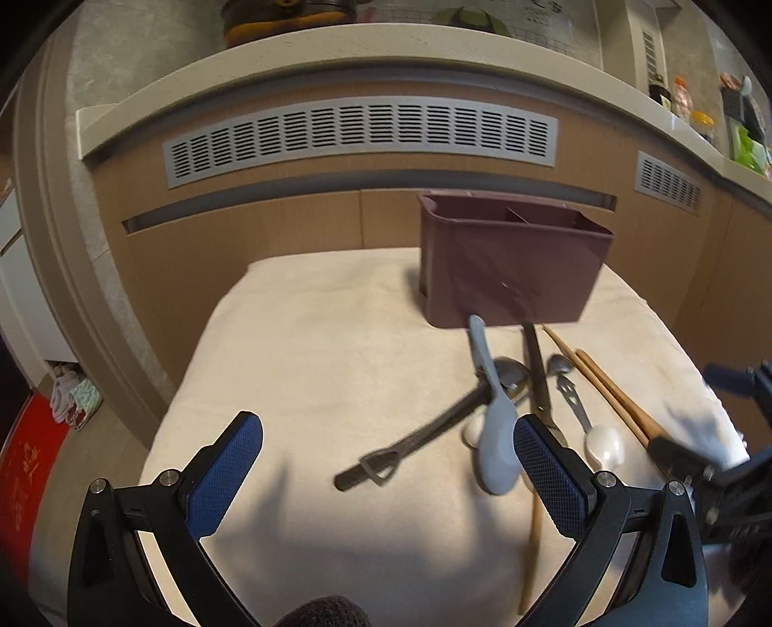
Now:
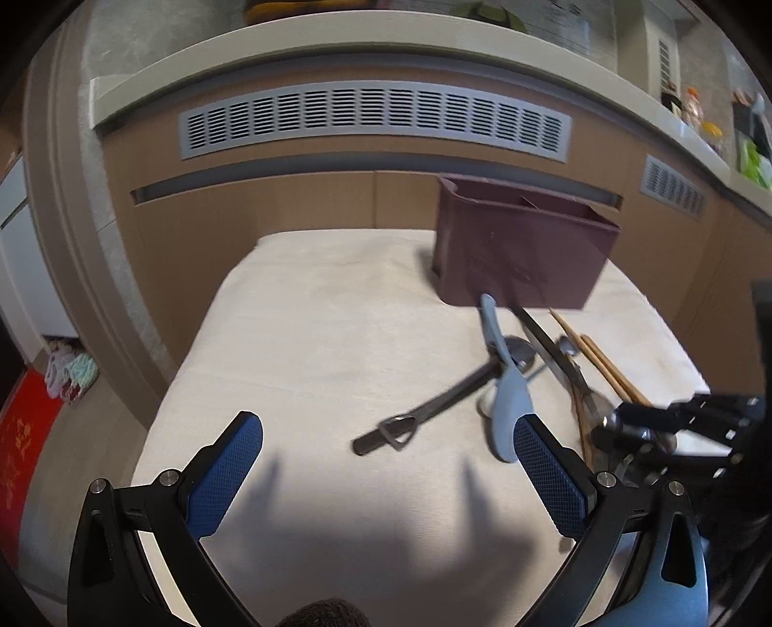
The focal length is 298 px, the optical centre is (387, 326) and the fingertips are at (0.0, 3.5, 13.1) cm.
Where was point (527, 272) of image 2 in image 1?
[518, 287]
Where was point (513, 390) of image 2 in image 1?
[502, 417]
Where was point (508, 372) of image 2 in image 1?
[497, 398]
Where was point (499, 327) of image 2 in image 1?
[488, 349]
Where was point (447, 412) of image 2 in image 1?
[430, 445]
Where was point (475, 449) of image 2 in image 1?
[461, 481]
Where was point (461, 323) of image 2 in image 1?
[448, 347]
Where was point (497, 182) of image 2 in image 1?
[482, 195]
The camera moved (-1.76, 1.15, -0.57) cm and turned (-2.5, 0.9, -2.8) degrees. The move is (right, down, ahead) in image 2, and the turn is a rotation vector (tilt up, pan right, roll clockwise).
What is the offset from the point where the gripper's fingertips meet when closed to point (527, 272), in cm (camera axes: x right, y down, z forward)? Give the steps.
Match in image 1: (518, 287)
Lens distortion: too large to triangulate
Depth ≈ 24.9 cm
Right of the camera ≈ 12.9 cm
Down from the camera ≈ -5.0 cm
Offset = (right, down, depth) - fingertips = (12.9, -5.0, 24.9) - (0.0, 3.5, 13.1) = (12.9, -8.5, 11.8) cm
Would closing now pinch that exact spot? no
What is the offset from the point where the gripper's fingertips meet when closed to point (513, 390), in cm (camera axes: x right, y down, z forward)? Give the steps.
Match in image 1: (502, 417)
Lens distortion: too large to triangulate
Depth ≈ 17.2 cm
Right of the camera ≈ 7.9 cm
Down from the camera ≈ 4.1 cm
Offset = (right, down, depth) - fingertips = (7.9, 4.1, 17.2) - (0.0, 3.5, 13.1) = (7.9, 0.6, 4.1) cm
Would closing now pinch that exact spot? no
